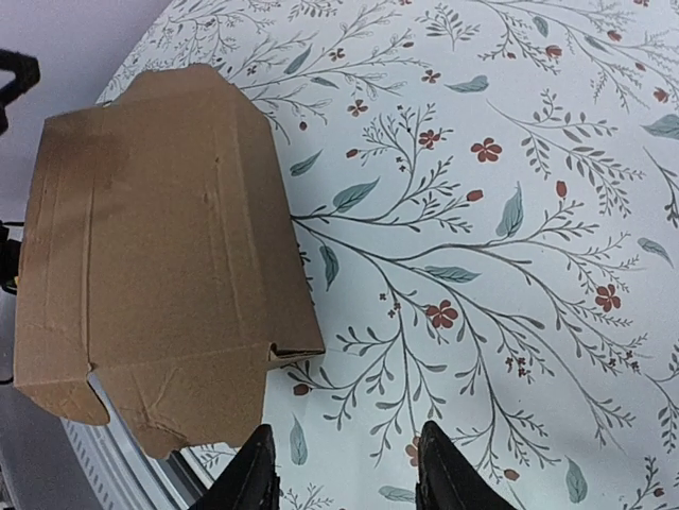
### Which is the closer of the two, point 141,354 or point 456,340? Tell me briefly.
Of point 141,354 and point 456,340, the one in front from the camera's view is point 141,354.

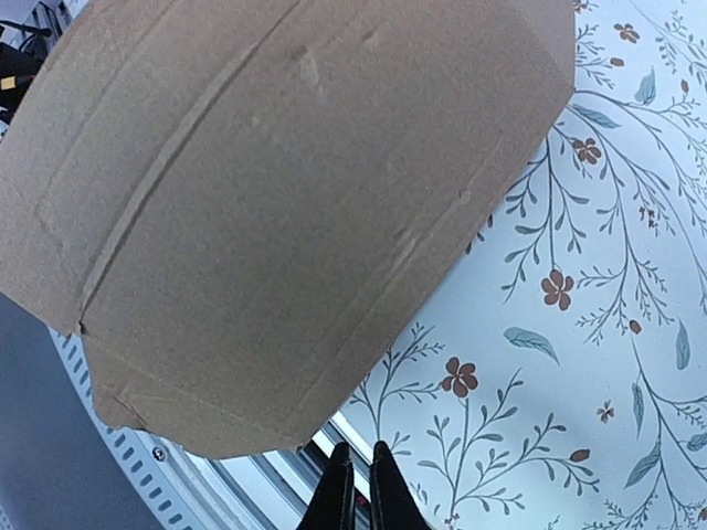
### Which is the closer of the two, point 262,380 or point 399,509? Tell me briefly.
Of point 262,380 and point 399,509, the one in front from the camera's view is point 399,509.

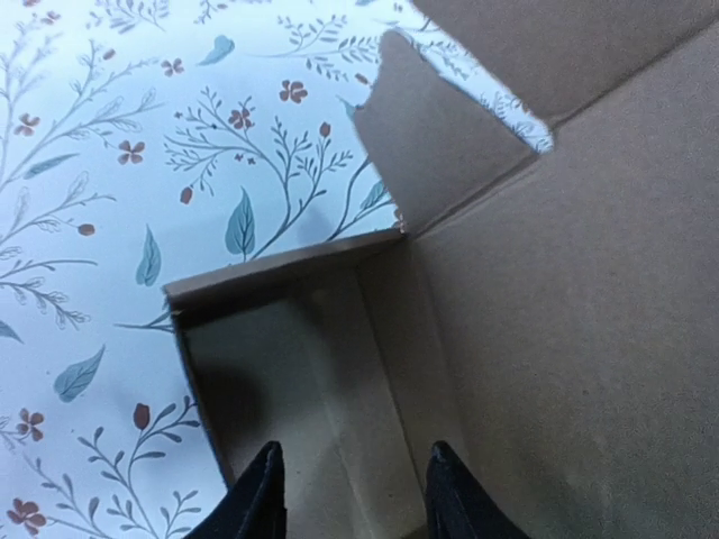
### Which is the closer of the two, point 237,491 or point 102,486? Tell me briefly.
Of point 237,491 and point 102,486, the one in front from the camera's view is point 237,491.

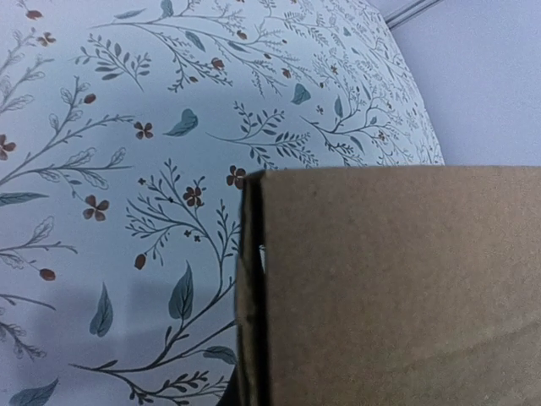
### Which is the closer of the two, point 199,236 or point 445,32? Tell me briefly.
Of point 199,236 and point 445,32, the one in front from the camera's view is point 199,236.

